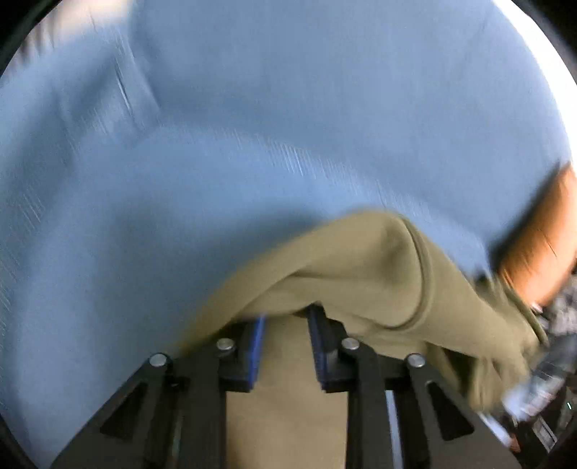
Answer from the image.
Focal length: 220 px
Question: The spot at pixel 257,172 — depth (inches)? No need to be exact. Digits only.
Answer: 11

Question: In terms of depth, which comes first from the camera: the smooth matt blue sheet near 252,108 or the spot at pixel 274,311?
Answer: spot at pixel 274,311

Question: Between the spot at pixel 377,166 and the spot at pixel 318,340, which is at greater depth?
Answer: spot at pixel 377,166

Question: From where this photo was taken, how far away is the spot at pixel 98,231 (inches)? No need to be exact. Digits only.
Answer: 7

